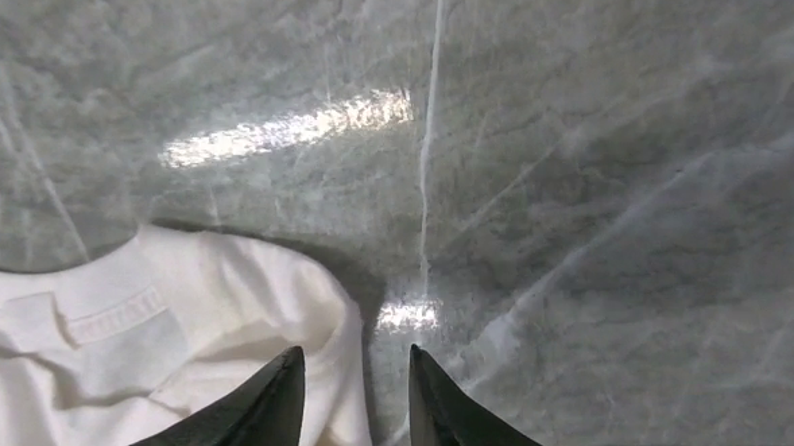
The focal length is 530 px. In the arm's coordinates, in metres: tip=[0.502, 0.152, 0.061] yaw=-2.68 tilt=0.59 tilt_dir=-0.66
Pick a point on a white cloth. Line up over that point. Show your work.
White cloth: pixel (64, 365)
Going straight down, the gripper lands at: (391, 310)
Gap right in the picture: about -0.146 m
Gap up in the picture: about -0.040 m
Picture right, in the arm's axes = (cos(yaw), sin(yaw)) = (cos(-2.68), sin(-2.68)) = (-0.895, -0.445)
Picture up, in the arm's axes = (-sin(yaw), cos(yaw)) = (0.445, -0.895)
Move = gap right * picture right + gap up * picture up = -0.146 * (-0.895, -0.445) + (-0.040) * (0.445, -0.895) = (0.113, 0.101) m
New position = tip + move = (0.502, 0.152) + (0.113, 0.101) = (0.615, 0.253) m
Distance to move = sqrt(0.113^2 + 0.101^2) = 0.152 m
Already lined up (within 0.02 m)? 0.152 >= 0.02, so no
